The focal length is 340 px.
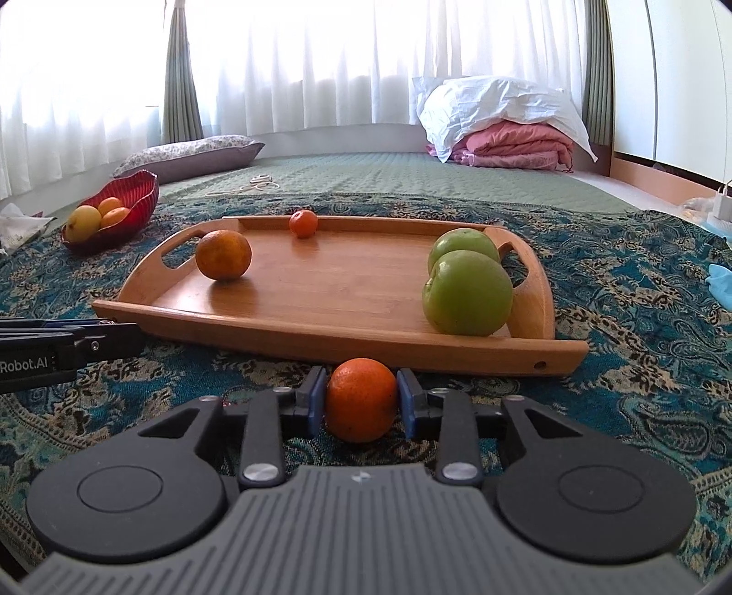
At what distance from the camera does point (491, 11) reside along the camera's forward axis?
118.2 cm

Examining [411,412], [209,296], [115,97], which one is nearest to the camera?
[411,412]

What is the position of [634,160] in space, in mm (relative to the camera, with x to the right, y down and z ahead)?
(1227, -586, 1081)

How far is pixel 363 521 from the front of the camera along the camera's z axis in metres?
0.04

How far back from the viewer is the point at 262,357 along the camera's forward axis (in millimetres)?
217

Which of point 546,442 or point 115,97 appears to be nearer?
point 546,442

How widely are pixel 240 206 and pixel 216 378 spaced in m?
0.49

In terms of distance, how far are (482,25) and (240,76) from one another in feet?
4.18

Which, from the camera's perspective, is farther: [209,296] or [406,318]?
[209,296]

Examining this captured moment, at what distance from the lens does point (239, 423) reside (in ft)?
0.28

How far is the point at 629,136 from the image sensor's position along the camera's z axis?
1048 millimetres

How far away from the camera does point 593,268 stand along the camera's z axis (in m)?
0.33

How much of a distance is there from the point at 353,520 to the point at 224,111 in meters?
1.99

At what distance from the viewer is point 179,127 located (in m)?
1.46

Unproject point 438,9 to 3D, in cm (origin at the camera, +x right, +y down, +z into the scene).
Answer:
(37.4, -138.0, 121.6)

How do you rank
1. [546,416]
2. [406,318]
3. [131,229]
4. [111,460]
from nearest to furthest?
[111,460] → [546,416] → [406,318] → [131,229]

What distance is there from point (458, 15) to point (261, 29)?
100.3 cm

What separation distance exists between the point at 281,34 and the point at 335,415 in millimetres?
1876

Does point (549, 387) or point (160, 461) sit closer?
point (160, 461)

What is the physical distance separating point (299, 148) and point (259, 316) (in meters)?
1.61

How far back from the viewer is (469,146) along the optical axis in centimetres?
119.9

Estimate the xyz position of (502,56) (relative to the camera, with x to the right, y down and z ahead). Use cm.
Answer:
(70.2, -117.5, 130.2)

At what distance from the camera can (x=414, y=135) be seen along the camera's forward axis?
5.127 ft
